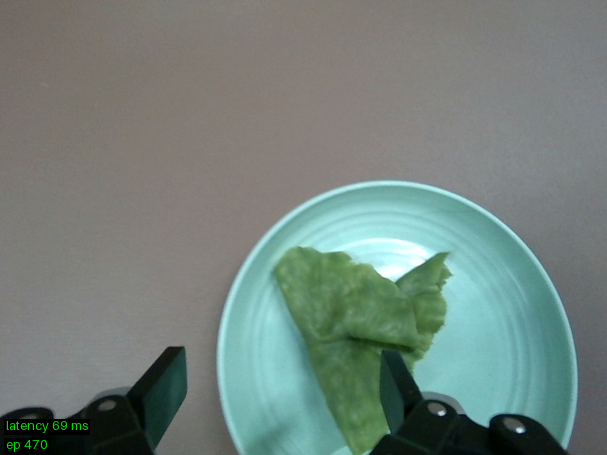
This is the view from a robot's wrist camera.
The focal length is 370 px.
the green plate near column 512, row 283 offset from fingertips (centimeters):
14 to the right, then 3 up, then 6 forward
